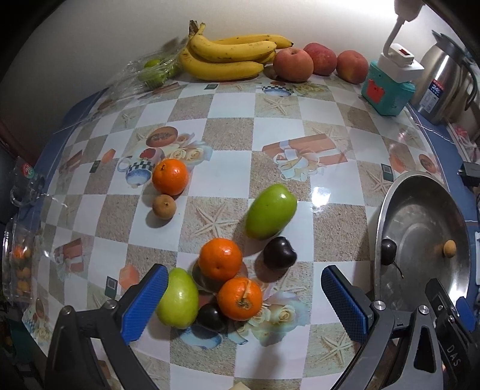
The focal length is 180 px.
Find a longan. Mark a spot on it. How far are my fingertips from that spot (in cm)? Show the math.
Where the fingertips would meet: at (242, 259), depth ≈ 13.1 cm
Longan: at (163, 206), depth ≈ 17.0 cm
Forward = object depth − fingertip depth = 17.0 − 13.1 = 3.9 cm
Right of the fingertips ≈ -7.8 cm
Down from the fingertips ≈ -3.9 cm
Straight-line distance = √(forward² + right² + down²) = √(3.9² + (-7.8)² + (-3.9)²) = 9.6 cm
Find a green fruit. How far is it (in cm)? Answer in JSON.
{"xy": [178, 298], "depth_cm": 12.6}
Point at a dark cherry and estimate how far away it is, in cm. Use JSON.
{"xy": [210, 316], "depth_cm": 13.3}
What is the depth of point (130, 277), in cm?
16.6
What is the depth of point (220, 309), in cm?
13.2
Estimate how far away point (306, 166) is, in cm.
19.8
